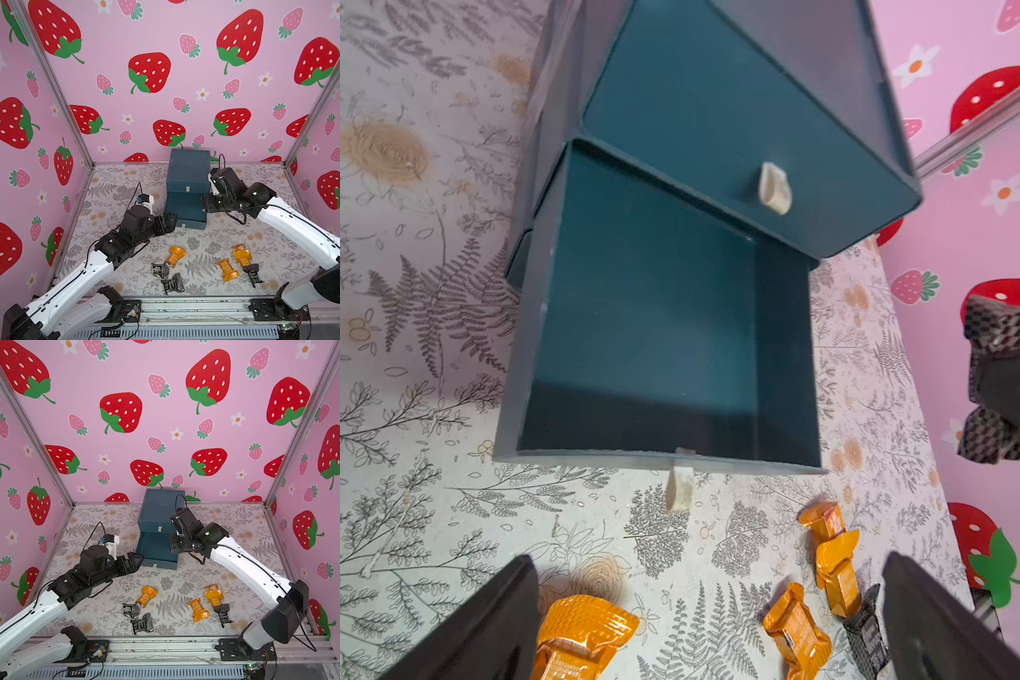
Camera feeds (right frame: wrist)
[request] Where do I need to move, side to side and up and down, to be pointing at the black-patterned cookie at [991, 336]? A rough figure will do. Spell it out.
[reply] eleven centimetres right, two centimetres up
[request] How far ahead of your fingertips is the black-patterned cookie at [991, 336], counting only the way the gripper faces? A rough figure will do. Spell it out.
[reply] eight centimetres
